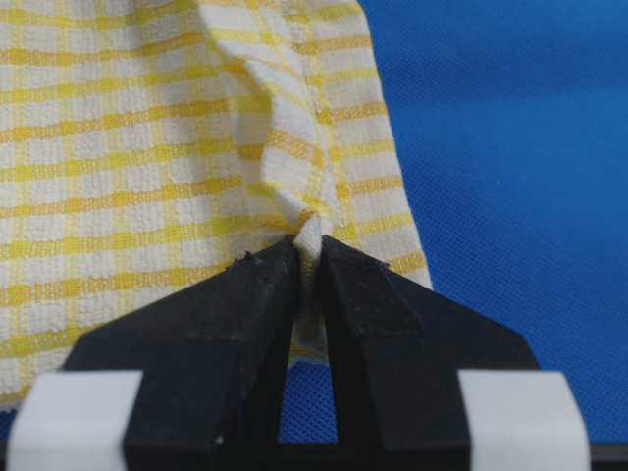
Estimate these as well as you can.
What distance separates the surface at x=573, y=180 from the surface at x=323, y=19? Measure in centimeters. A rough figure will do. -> 10 centimeters
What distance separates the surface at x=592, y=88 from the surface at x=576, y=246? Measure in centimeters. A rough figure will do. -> 6 centimeters
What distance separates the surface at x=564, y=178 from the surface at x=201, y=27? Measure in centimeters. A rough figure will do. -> 13 centimeters
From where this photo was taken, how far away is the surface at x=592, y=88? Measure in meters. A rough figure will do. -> 0.22 meters
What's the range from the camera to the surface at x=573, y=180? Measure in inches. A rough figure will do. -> 8 inches
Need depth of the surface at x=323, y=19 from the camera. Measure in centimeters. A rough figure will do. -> 21 centimeters
